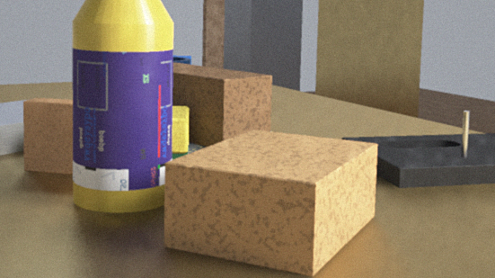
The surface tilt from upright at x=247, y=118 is 0 degrees.
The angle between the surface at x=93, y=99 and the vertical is 0 degrees.
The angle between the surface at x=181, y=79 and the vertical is 0 degrees.
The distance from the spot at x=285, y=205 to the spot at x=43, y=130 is 27 centimetres.
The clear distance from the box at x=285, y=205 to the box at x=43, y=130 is 15 centimetres.
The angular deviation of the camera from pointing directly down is 78 degrees.
